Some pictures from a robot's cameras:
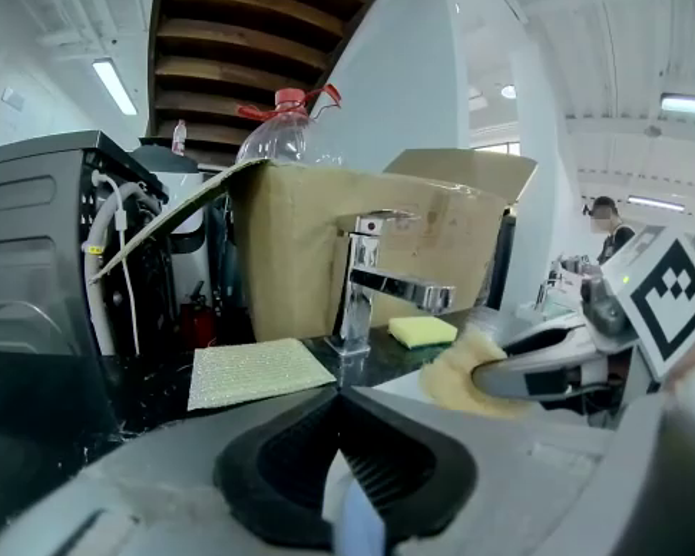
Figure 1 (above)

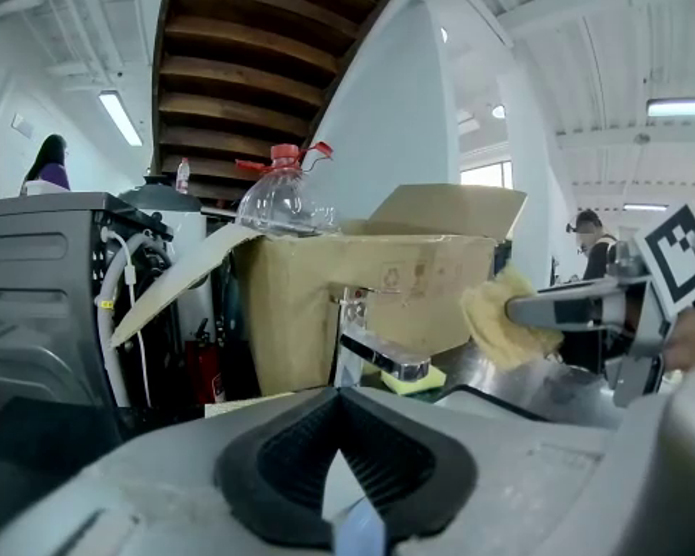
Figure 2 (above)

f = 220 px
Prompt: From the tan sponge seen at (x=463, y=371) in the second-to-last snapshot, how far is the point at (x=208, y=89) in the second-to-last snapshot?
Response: About 2106 mm

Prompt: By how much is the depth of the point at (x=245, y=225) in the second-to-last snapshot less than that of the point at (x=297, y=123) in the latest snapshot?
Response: 1185 mm

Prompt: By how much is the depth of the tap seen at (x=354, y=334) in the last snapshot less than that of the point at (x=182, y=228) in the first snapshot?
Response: 588 mm

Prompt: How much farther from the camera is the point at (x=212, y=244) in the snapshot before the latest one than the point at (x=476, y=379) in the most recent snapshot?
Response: 1025 mm

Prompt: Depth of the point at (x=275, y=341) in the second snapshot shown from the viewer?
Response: About 307 mm

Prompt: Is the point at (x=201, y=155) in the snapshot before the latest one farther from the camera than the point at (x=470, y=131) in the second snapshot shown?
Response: Nope

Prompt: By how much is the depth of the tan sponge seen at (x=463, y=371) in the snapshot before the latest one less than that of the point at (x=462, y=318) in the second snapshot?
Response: 326 mm

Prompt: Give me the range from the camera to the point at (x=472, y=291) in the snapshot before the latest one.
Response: About 510 mm

